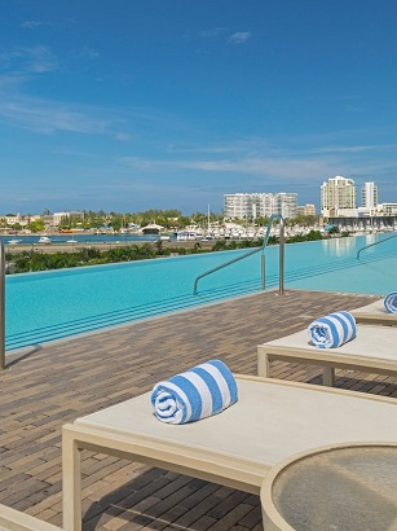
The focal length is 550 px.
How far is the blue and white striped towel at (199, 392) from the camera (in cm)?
215.6
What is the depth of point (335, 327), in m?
3.40
